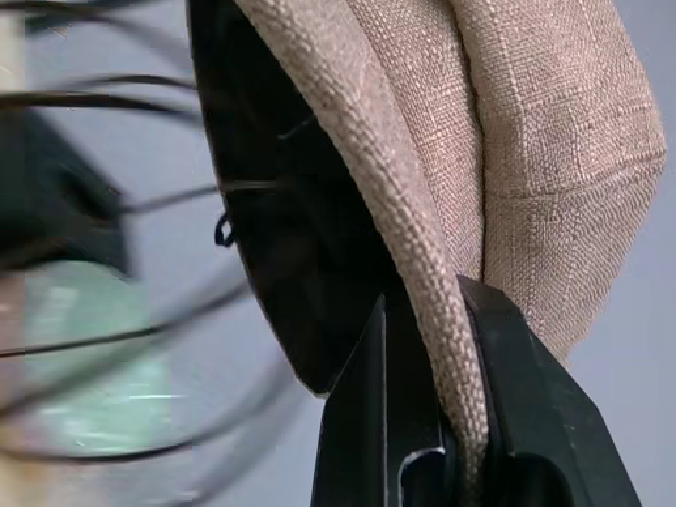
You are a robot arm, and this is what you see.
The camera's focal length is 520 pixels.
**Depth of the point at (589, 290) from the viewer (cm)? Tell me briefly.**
The depth is 11.0 cm.

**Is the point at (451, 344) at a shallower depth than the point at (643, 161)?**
Yes.

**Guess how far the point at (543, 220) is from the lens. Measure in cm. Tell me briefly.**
Somewhere near 9.7 cm.

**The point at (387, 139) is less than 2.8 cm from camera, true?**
No.

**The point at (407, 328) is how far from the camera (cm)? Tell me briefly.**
It's roughly 7.1 cm from the lens.

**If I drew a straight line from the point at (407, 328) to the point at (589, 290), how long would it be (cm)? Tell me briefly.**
Around 6.0 cm, point to point.

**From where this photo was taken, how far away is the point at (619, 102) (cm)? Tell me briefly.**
10.0 cm, roughly.

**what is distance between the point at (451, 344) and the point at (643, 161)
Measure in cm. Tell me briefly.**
6.8 cm or so.

